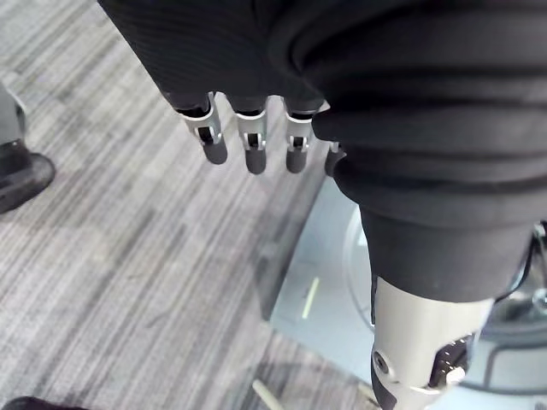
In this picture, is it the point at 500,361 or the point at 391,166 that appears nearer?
the point at 391,166

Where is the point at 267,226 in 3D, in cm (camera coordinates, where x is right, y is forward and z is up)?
(-3.3, 67.5, -3.7)

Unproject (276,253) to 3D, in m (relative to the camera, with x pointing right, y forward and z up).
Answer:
(-0.008, 0.682, -0.107)

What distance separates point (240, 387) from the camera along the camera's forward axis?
626 mm

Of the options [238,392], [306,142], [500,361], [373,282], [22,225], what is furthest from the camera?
[238,392]

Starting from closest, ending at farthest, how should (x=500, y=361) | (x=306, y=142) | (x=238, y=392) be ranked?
(x=306, y=142)
(x=500, y=361)
(x=238, y=392)

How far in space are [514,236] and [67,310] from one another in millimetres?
614

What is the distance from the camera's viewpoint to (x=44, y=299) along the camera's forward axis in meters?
0.445

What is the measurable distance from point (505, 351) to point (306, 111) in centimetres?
33.2

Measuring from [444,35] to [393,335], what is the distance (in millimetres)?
73

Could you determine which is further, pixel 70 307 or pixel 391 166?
pixel 70 307

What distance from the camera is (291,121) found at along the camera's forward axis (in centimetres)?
13.6

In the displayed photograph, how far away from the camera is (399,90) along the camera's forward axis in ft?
0.148

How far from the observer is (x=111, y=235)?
49.9 cm

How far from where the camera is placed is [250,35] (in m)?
0.061

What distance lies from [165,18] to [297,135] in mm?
94

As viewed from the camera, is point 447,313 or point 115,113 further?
point 115,113

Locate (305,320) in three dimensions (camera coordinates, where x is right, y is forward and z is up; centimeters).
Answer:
(5.2, 52.0, -21.7)

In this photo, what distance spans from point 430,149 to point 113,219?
1.882 ft

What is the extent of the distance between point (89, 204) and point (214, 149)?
44.5 centimetres

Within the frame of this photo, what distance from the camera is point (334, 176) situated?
2.75 inches

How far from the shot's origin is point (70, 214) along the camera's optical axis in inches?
18.42

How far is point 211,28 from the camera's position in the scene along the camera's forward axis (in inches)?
2.43
